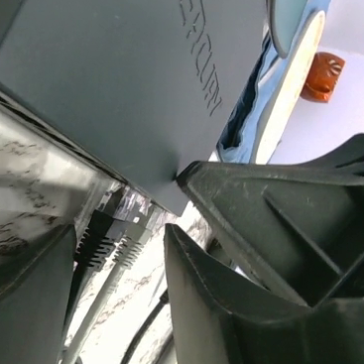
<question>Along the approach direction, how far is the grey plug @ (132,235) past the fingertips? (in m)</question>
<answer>Something like 0.012 metres.</answer>
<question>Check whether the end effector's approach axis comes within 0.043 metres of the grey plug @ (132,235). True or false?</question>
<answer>True</answer>
